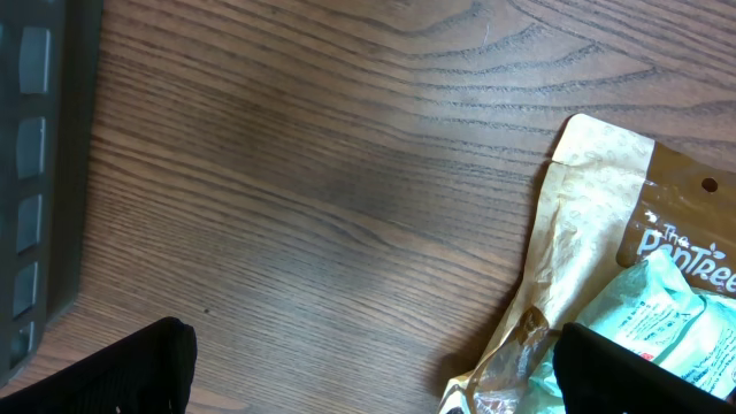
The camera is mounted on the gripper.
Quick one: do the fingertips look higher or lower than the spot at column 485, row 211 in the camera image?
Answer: lower
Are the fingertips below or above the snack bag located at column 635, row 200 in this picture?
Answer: below
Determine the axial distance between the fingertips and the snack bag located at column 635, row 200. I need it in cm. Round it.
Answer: 10
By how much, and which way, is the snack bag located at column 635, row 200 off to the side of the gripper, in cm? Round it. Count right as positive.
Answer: 14
